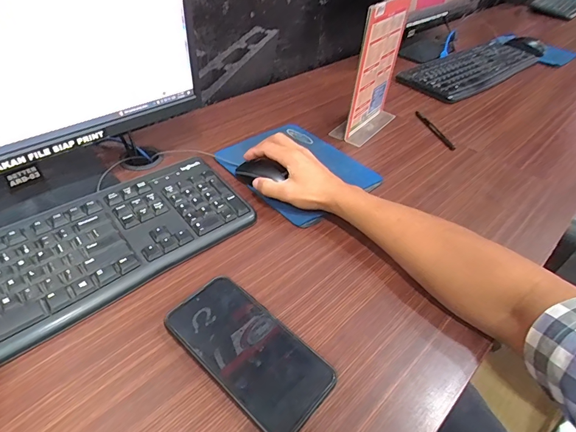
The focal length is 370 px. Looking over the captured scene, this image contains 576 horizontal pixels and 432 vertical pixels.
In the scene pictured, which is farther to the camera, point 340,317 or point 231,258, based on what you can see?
point 231,258

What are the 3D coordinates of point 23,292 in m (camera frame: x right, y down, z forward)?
(-0.260, 0.076, 0.363)

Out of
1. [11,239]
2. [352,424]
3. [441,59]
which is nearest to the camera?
[352,424]

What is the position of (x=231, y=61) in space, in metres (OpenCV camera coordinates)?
(-0.114, -0.309, 0.739)

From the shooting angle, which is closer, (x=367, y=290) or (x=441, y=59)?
(x=367, y=290)

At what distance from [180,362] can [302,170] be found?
0.264 meters

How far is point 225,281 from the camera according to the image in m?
0.392

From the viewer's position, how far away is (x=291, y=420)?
11.91 inches

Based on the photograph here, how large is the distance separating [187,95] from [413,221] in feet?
1.197

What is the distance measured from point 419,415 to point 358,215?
0.720 feet

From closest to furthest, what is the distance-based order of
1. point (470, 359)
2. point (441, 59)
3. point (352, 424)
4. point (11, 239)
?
point (352, 424)
point (470, 359)
point (11, 239)
point (441, 59)

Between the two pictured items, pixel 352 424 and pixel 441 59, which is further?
pixel 441 59

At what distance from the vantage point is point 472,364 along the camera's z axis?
0.359m

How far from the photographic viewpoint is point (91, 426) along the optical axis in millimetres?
297

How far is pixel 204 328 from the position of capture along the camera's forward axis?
357 mm

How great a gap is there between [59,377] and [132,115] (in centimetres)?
32.7

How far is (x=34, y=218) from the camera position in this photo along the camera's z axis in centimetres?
42.6

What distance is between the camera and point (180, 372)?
1.095 ft

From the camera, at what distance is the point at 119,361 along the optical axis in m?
0.338

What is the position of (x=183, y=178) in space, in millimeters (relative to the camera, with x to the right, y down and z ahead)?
(-142, -51, 504)

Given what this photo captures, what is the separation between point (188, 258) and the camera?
42.7cm

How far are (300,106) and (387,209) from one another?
1.223ft

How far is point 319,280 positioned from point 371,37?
36.8 cm
